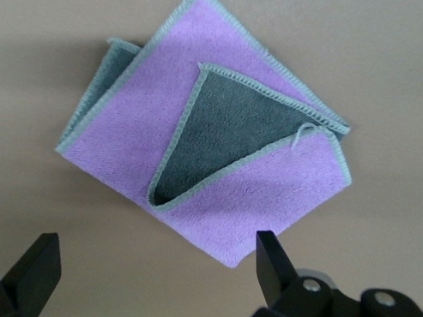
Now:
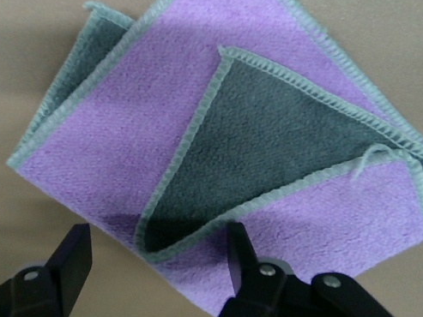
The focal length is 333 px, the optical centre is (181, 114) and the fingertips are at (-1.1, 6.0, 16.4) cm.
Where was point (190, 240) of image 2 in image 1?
[185, 195]
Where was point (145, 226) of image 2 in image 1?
[154, 189]
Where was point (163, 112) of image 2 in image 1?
[163, 109]
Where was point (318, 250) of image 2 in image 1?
[274, 199]
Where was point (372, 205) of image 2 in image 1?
[307, 164]
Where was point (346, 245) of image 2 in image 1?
[292, 193]
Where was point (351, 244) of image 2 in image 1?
[295, 192]
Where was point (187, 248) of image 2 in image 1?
[184, 201]
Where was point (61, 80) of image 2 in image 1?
[91, 90]
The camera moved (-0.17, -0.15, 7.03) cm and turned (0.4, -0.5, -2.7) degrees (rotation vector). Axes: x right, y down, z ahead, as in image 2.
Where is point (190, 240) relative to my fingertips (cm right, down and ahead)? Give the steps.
Same point in image 1: (185, 195)
Lens distortion: small
With the camera's turn undone = (185, 195) rotated by (-0.4, 0.5, 2.7) degrees = (184, 198)
Disparity in y = 198 - 240 = -42 px
Pixels from centre = 198 - 114 = 84 px
Depth = (focal length · move down - pixels from centre · move ahead) / disparity = (333 · (-0.15) - 84 · 7.03) / (-42) = (-49.95 - 590.52) / (-42) = -640.47 / (-42) = 15.2 cm
Right of the camera = (x - centre x) · depth / focal length = (190 - 181) · 15.2 / 333 = 0.4 cm
Down from the camera = (y - centre y) · depth / focal length = (240 - 114) · 15.2 / 333 = 5.8 cm
Offset = (right, down, depth) - fingertips = (0.4, 5.8, 15.2) - (-1.1, 6.0, 16.4) = (1.5, -0.2, -1.2) cm
Would closing now pinch that exact spot? yes
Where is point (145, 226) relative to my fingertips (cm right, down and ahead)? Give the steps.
Same point in image 1: (154, 189)
Lens distortion: small
With the camera's turn undone = (154, 189) rotated by (-0.4, 0.5, 2.7) degrees = (153, 190)
Disparity in y = 190 - 226 = -36 px
Pixels from centre = 190 - 114 = 76 px
Depth = (focal length · move down - pixels from centre · move ahead) / disparity = (333 · (-0.15) - 76 · 7.03) / (-36) = (-49.95 - 534.28) / (-36) = -584.23 / (-36) = 16.2 cm
Right of the camera = (x - centre x) · depth / focal length = (145 - 181) · 16.2 / 333 = -1.8 cm
Down from the camera = (y - centre y) · depth / focal length = (226 - 114) · 16.2 / 333 = 5.4 cm
Offset = (right, down, depth) - fingertips = (-1.8, 5.4, 16.2) - (-1.1, 6.0, 16.4) = (-0.7, -0.6, -0.2) cm
Would closing now pinch that exact spot? yes
